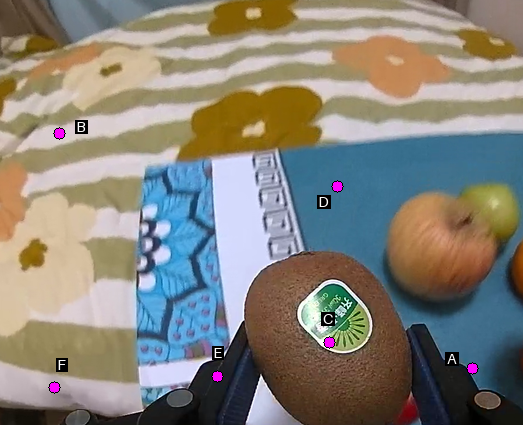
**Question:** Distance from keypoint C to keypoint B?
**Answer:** 0.825 m

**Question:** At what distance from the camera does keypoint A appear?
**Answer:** 0.190 m

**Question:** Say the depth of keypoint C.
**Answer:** 0.089 m

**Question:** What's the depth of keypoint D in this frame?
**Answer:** 0.300 m

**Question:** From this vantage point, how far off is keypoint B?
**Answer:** 0.717 m

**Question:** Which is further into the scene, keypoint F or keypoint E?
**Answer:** keypoint F

